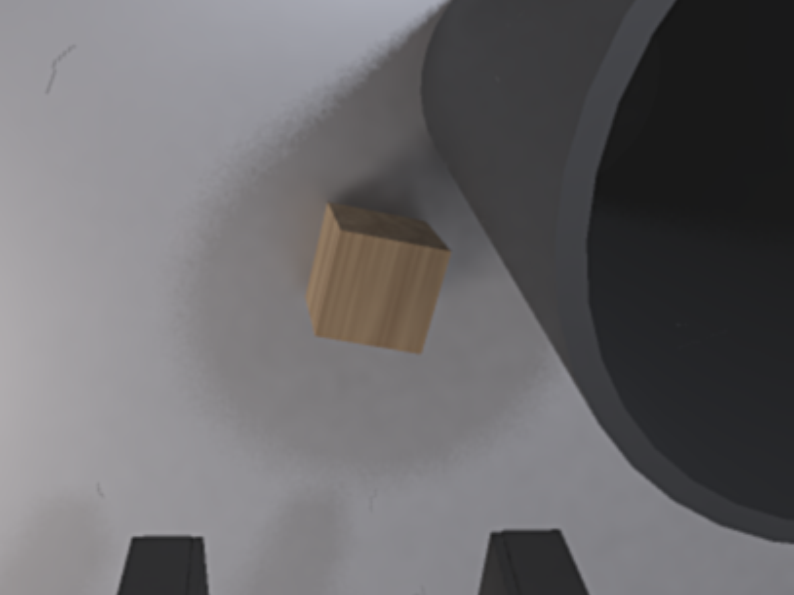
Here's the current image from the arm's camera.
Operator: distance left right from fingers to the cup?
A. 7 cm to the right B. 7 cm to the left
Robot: A.
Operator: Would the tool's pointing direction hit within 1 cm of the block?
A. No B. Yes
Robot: A.
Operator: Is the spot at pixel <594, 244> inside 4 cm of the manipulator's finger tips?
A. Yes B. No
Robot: B.
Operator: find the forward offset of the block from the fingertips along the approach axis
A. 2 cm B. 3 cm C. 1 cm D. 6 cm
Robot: D.
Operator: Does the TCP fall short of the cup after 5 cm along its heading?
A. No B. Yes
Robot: B.
